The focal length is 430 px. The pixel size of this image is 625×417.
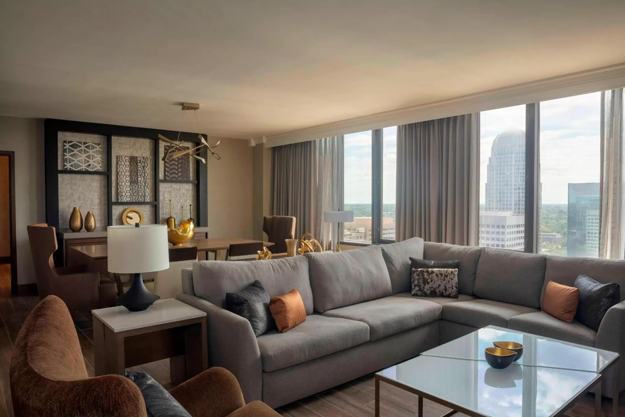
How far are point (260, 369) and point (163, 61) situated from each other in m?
2.67

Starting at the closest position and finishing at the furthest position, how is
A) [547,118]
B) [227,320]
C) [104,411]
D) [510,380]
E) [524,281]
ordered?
[104,411], [510,380], [227,320], [524,281], [547,118]

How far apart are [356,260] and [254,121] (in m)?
3.42

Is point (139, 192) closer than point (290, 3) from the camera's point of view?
No

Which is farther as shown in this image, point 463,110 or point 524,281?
point 463,110

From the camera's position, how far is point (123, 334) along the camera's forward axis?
2381 millimetres

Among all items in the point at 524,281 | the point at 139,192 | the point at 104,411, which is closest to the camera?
the point at 104,411

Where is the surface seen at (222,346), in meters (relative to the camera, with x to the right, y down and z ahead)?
(-0.56, 0.86, 2.66)

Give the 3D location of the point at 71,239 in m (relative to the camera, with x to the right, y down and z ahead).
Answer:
(-3.50, 0.46, 6.21)

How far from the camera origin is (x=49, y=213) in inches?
248

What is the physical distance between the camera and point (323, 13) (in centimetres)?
275

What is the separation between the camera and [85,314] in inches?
198

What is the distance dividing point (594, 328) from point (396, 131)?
3.78 metres

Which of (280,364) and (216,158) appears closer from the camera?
(280,364)

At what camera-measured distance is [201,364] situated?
2719 millimetres

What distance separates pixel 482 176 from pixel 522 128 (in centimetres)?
69

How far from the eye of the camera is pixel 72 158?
6.57 meters

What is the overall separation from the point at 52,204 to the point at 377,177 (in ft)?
16.0

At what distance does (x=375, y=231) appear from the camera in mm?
6602

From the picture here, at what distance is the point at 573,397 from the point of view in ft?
6.43

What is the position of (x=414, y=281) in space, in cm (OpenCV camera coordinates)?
(98, 71, 413)

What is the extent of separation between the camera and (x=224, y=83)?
4383 millimetres

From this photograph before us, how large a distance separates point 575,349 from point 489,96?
10.2 ft
